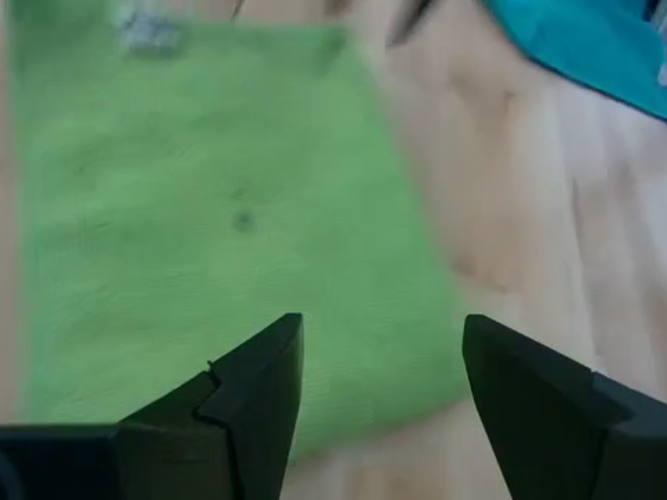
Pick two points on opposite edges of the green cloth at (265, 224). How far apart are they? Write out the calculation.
True span ≈ 16.5 cm
Opposite edges: (22, 232), (423, 219)
Apparent span = √((423 - 22)² + (232 - 219)²) = 401 px
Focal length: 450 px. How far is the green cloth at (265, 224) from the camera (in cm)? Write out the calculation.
Distance from the camera = focal length · true span / apparent span = 450 · 16.5 / 401 = 18.5 cm
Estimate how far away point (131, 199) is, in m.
0.170
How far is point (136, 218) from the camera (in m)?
0.168
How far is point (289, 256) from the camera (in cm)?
18.6
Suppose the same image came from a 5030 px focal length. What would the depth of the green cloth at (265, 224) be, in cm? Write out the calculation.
Distance from the camera = focal length · true span / apparent span = 5030 · 16.5 / 401 = 207.0 cm
